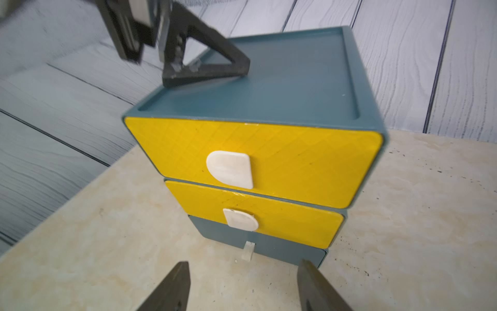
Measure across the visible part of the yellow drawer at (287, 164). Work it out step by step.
Actual size ~ 17.4 cm
Edge pixels: (147, 154), (367, 170)
Size in the image = sqrt((367 - 147)**2 + (170 - 154)**2) = 221 px
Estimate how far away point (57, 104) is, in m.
0.412
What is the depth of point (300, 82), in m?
0.142
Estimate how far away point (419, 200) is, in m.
0.284
